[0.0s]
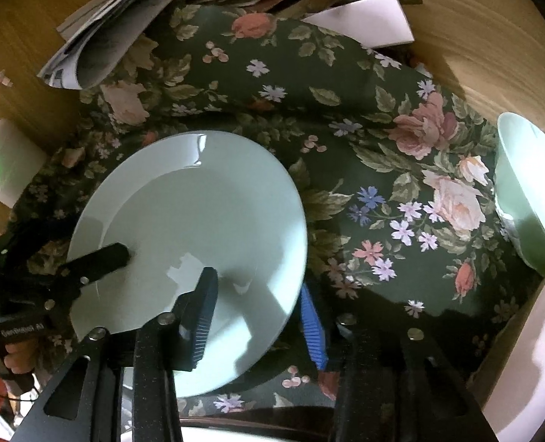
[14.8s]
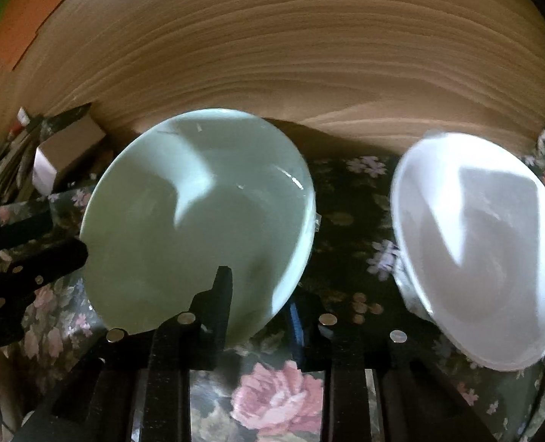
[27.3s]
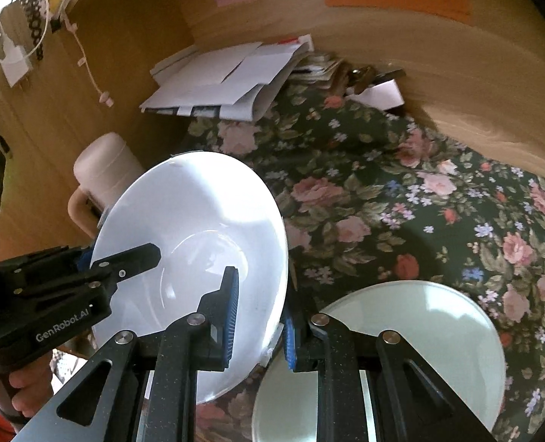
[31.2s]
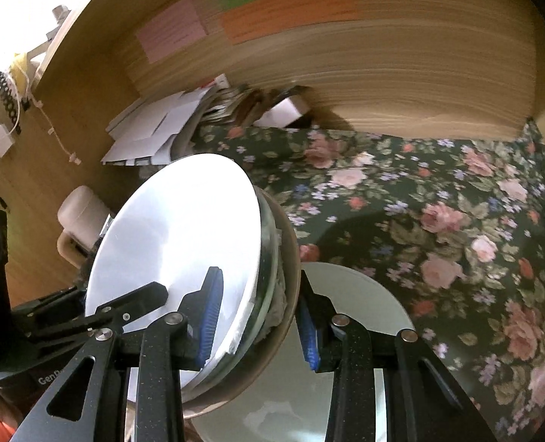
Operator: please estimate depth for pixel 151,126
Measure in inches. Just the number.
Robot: 12.2
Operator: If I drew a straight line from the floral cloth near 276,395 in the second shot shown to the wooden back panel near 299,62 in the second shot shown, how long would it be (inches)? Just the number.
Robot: 7.9
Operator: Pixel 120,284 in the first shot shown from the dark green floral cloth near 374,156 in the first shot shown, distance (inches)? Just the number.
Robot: 7.7
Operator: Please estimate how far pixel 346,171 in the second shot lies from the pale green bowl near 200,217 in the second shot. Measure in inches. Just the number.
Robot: 4.5
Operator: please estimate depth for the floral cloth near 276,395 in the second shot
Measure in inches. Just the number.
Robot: 4.0
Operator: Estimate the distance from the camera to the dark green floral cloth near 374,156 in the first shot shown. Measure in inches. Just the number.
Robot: 5.6
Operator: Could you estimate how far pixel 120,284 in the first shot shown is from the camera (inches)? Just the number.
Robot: 5.3
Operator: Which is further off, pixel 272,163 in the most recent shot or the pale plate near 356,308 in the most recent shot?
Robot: pixel 272,163 in the most recent shot
